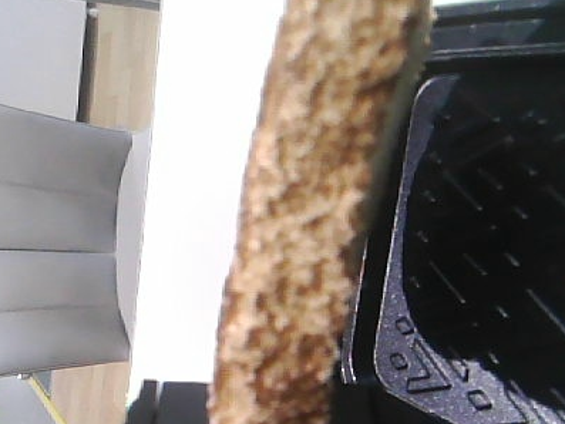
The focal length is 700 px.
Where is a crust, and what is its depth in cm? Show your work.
Position in the image: (302, 244)
Edges: (227, 274), (352, 304)
Size in pixels = sqrt((352 - 227)**2 + (304 - 274)**2) = 129 px
True size ~ 1.5 cm
Depth = focal length * true size / size in pixels = 700 * 1.5 / 129 = 8.1 cm
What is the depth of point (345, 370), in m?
0.232
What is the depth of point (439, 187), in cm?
20.7
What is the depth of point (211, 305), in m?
0.433
